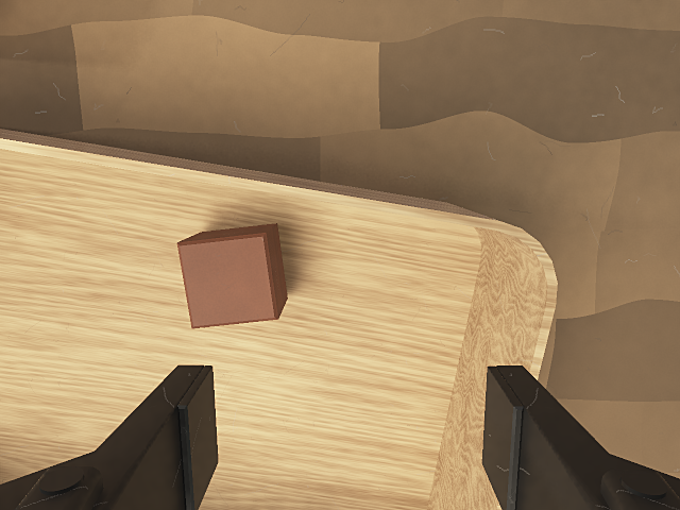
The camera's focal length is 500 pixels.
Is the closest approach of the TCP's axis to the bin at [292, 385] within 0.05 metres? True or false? False.
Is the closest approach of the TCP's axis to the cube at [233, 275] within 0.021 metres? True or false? False.
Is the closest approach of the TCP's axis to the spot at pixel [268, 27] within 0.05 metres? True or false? False.
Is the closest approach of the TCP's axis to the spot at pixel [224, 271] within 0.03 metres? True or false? False.
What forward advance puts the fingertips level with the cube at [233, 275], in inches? Estimated 4.7 inches.
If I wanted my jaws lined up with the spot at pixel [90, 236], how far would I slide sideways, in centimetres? Roughly 12.9 centimetres left for the spot at pixel [90, 236].
